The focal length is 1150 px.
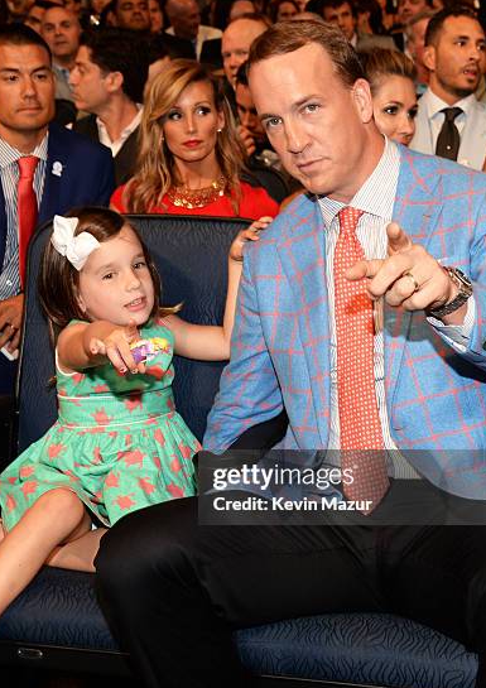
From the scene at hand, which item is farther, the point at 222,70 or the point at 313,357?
the point at 222,70

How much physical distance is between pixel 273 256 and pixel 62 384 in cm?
54

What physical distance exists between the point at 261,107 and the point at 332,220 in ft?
0.78

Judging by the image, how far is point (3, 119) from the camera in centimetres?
345

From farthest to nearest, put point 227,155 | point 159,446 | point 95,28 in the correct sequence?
point 95,28 → point 227,155 → point 159,446

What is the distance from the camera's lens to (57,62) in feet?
24.9

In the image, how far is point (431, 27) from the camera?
505 centimetres

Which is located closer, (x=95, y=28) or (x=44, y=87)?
(x=44, y=87)

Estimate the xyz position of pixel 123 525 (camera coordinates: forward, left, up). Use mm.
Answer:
(1966, 206, -312)

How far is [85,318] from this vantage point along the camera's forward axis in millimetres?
2364

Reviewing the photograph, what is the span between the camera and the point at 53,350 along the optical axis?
2.52 metres

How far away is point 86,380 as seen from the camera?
233cm

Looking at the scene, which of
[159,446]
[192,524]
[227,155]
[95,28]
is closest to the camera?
[192,524]

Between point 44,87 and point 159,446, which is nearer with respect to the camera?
point 159,446

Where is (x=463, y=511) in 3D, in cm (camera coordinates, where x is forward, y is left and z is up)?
(187, -36, -27)

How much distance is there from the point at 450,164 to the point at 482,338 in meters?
0.44

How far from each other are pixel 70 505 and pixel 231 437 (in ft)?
1.10

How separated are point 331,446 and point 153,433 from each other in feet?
1.46

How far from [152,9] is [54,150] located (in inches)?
229

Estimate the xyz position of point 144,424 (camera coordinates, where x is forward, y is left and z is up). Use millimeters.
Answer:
(2349, 202, -165)

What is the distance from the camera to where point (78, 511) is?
2197 mm

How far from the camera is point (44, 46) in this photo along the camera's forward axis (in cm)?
369

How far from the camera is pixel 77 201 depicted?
3.27 meters
